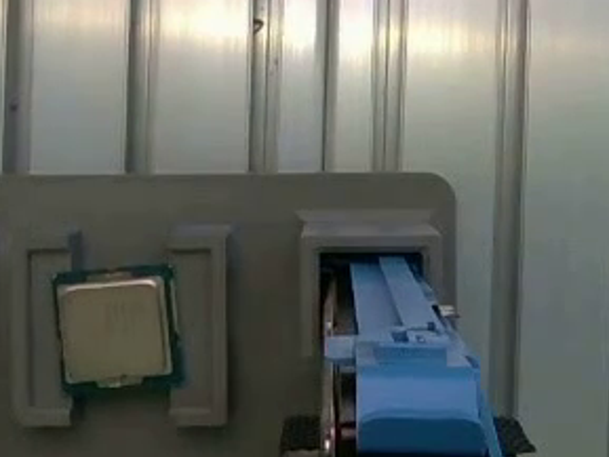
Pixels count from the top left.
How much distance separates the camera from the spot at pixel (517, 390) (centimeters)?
27.4 centimetres
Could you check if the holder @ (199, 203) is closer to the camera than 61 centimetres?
yes
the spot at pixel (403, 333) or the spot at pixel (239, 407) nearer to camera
the spot at pixel (403, 333)
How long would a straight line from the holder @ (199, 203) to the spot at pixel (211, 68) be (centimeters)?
4.4 centimetres
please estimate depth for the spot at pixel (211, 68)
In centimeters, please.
26.7 centimetres
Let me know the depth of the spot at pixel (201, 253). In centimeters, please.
25.8 centimetres
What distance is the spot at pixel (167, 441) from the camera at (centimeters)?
27.1 centimetres
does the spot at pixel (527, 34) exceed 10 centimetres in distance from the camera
yes
